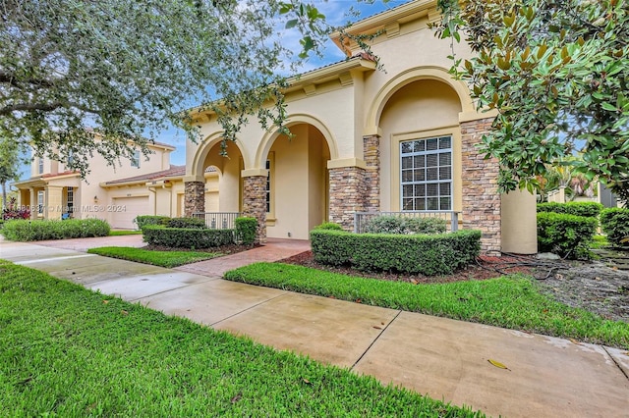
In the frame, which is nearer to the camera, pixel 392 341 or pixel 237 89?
pixel 392 341

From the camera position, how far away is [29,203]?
2752cm

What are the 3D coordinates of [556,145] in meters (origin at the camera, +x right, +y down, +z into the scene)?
(2.50, -0.65, 3.02)

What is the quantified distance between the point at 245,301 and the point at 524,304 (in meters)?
4.18

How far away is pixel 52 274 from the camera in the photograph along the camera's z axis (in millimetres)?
6562

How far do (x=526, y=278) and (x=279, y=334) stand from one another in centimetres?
515

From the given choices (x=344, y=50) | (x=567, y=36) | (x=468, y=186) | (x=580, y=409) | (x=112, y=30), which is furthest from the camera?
(x=468, y=186)

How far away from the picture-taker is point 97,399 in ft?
7.18

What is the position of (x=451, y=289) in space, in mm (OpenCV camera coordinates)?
(2337, 1382, 4996)

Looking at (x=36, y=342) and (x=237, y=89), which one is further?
(x=237, y=89)

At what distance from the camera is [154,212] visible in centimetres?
2025

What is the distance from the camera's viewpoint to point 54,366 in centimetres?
264

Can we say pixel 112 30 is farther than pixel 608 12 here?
Yes

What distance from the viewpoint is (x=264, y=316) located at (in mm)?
4035

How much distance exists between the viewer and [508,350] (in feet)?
10.1

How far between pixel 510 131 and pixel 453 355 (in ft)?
8.22

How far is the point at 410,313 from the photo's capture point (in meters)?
4.15

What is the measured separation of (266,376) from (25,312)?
3815 millimetres

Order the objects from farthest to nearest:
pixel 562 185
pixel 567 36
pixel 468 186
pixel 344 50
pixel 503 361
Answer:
pixel 562 185
pixel 468 186
pixel 344 50
pixel 567 36
pixel 503 361

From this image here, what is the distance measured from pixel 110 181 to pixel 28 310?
2330 centimetres

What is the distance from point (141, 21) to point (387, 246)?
5957 millimetres

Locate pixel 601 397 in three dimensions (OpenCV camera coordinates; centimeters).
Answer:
(228, 150, 232)

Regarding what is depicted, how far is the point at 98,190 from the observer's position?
23172 millimetres
